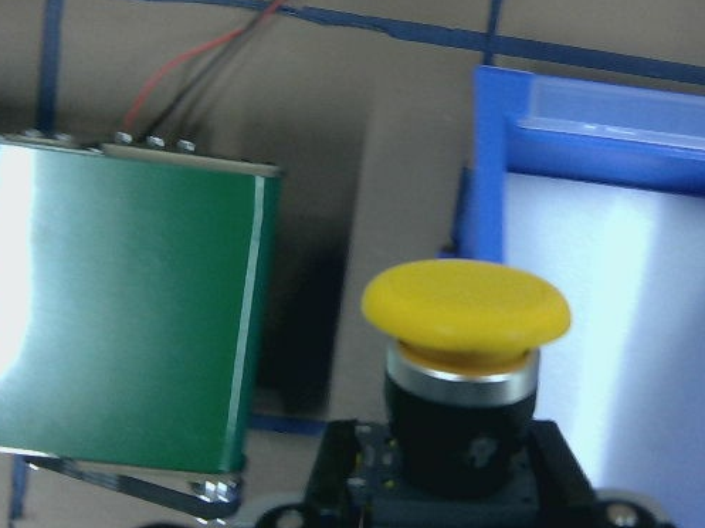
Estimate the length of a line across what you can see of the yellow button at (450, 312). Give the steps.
Physical span ≈ 4.3 cm
Opposite edges: (363, 312), (569, 312)
Apparent span = 569 − 363 = 206 px
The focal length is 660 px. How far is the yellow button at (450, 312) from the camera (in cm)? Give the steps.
Distance = focal length × physical span ÷ apparent span = 660 × 4.3 ÷ 206 = 13.8 cm
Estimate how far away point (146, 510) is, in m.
0.40
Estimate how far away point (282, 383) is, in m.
0.39
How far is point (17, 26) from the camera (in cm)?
35.6
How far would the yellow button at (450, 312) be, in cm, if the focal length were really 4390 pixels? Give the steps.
Distance = focal length × physical span ÷ apparent span = 4390 × 4.3 ÷ 206 = 91.6 cm
